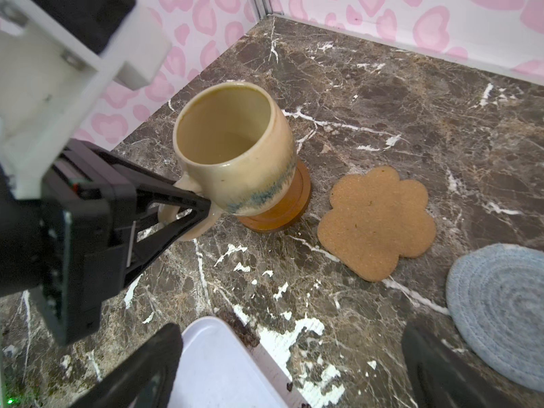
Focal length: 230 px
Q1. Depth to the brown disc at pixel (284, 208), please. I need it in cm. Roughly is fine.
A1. 27

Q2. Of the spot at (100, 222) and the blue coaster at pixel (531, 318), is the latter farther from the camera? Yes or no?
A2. Yes.

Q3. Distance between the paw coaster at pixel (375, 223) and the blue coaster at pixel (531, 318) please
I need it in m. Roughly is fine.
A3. 0.14

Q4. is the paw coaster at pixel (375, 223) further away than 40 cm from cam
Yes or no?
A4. No.

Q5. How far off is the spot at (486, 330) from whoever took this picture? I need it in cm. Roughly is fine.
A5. 18

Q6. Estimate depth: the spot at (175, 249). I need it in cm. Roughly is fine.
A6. 32

